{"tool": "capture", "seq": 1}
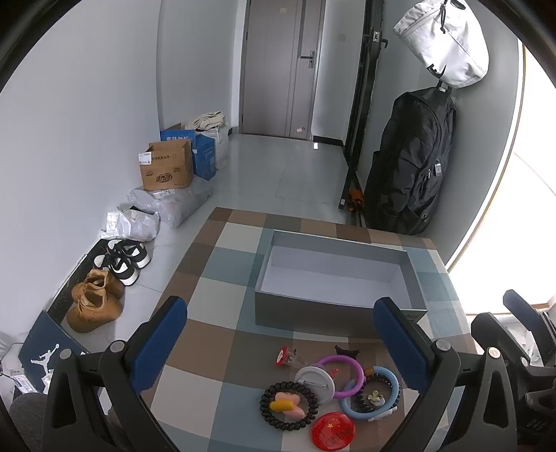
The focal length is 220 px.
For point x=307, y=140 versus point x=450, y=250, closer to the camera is point x=450, y=250.
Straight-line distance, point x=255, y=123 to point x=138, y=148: 167.6 centimeters.
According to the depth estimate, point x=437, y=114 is 36.1 centimeters from the camera.
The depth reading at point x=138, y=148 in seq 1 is 94.1 centimeters.
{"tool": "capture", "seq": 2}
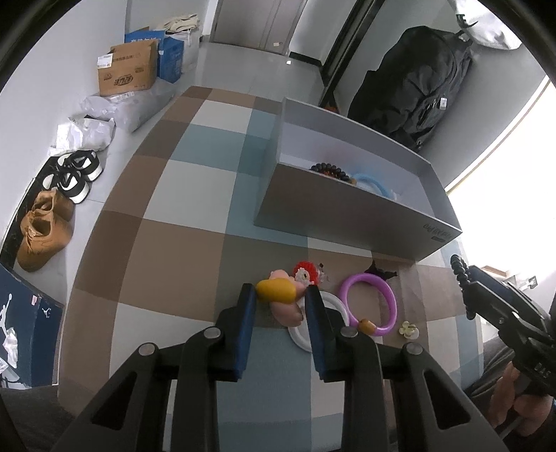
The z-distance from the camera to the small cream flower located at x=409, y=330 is 14.3 centimeters.
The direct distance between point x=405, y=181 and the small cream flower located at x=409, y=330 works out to 16.8 centimeters.
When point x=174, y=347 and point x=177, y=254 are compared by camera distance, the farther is point x=177, y=254.
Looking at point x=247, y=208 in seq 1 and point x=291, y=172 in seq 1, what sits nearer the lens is point x=247, y=208 in seq 1.
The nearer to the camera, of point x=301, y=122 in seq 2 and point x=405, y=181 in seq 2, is point x=301, y=122 in seq 2.
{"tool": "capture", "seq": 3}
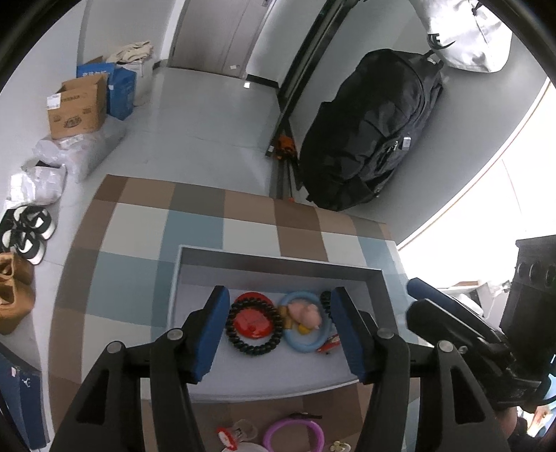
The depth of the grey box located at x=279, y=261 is 16.0 centimeters.
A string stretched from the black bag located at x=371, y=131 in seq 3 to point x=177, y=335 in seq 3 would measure 44.3 centimeters.
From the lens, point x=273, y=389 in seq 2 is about 10.4 centimeters away.
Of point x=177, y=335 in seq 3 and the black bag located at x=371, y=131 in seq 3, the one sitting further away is the black bag located at x=371, y=131 in seq 3.
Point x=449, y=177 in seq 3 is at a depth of 32.3 centimeters.
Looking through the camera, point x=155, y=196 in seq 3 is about 21.9 centimeters away.
